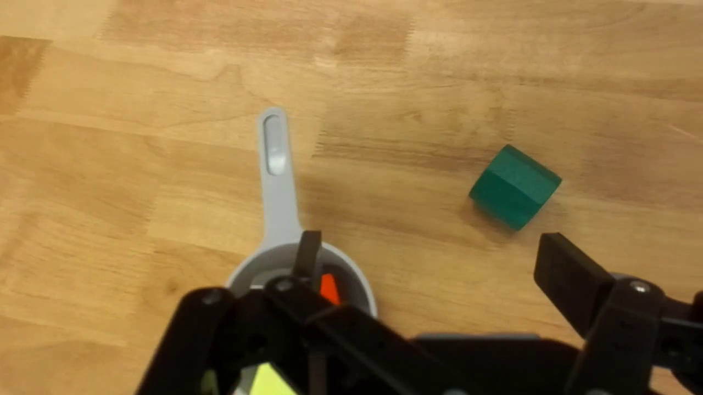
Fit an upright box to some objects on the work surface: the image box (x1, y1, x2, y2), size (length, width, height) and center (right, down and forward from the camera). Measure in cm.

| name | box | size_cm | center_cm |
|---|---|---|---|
| green wooden block | [469, 145, 562, 230] | [3.6, 3.6, 3.8] | [9.5, -0.2, 24.4] |

